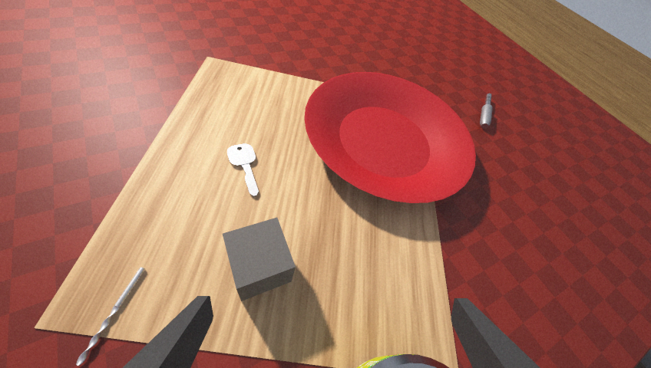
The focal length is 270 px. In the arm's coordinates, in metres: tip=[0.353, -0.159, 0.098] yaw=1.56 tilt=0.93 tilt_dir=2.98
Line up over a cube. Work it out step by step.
Cube: pixel (259, 257)
Going straight down, the gripper lands at: (303, 332)
Error right in the picture ≈ -0.031 m
Error up in the picture ≈ 0.034 m
Picture right, in the arm's axes = (cos(yaw), sin(yaw)) = (cos(1.56), sin(1.56)) = (0.011, 1.000)
Picture up, in the arm's axes = (-sin(yaw), cos(yaw)) = (-1.000, 0.011)
Move = error right · picture right + error up · picture up = -0.031 · (0.011, 1.000) + 0.034 · (-1.000, 0.011) = (-0.034, -0.031) m
Target = tip + move = (0.353, -0.159) + (-0.034, -0.031) = (0.319, -0.190) m
Length of the move = √((-0.034)² + (-0.031)²) = 0.046 m
Lined up before the move (within 0.02 m)? 0.046 ≥ 0.02, so no
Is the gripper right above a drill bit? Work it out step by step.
Drill bit: pixel (113, 311)
Going straight down, the gripper lands at: (303, 332)
Error right in the picture ≈ -0.110 m
Error up in the picture ≈ 0.007 m
Picture right, in the arm's axes = (cos(yaw), sin(yaw)) = (cos(1.56), sin(1.56)) = (0.011, 1.000)
Picture up, in the arm's axes = (-sin(yaw), cos(yaw)) = (-1.000, 0.011)
Move = error right · picture right + error up · picture up = -0.110 · (0.011, 1.000) + 0.007 · (-1.000, 0.011) = (-0.008, -0.110) m
Target = tip + move = (0.353, -0.159) + (-0.008, -0.110) = (0.345, -0.269) m
Length of the move = √((-0.008)² + (-0.110)²) = 0.110 m
Lined up (within 0.02 m)? 0.110 ≥ 0.02, so no
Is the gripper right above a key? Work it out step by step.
Key: pixel (244, 162)
Going straight down, the gripper lands at: (303, 332)
Error right in the picture ≈ -0.056 m
Error up in the picture ≈ 0.122 m
Picture right, in the arm's axes = (cos(yaw), sin(yaw)) = (cos(1.56), sin(1.56)) = (0.011, 1.000)
Picture up, in the arm's axes = (-sin(yaw), cos(yaw)) = (-1.000, 0.011)
Move = error right · picture right + error up · picture up = -0.056 · (0.011, 1.000) + 0.122 · (-1.000, 0.011) = (-0.123, -0.055) m
Target = tip + move = (0.353, -0.159) + (-0.123, -0.055) = (0.230, -0.214) m
Length of the move = √((-0.123)² + (-0.055)²) = 0.135 m
Lined up (within 0.02 m)? 0.135 ≥ 0.02, so no
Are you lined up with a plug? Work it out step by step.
Plug: pixel (486, 113)
Going straight down, the gripper lands at: (303, 332)
Error right in the picture ≈ 0.199 m
Error up in the picture ≈ 0.228 m
Picture right, in the arm's axes = (cos(yaw), sin(yaw)) = (cos(1.56), sin(1.56)) = (0.011, 1.000)
Picture up, in the arm's axes = (-sin(yaw), cos(yaw)) = (-1.000, 0.011)
Move = error right · picture right + error up · picture up = 0.199 · (0.011, 1.000) + 0.228 · (-1.000, 0.011) = (-0.226, 0.202) m
Target = tip + move = (0.353, -0.159) + (-0.226, 0.202) = (0.127, 0.043) m
Length of the move = √((-0.226)² + 0.202²) = 0.303 m
Lined up (within 0.02 m)? 0.303 ≥ 0.02, so no
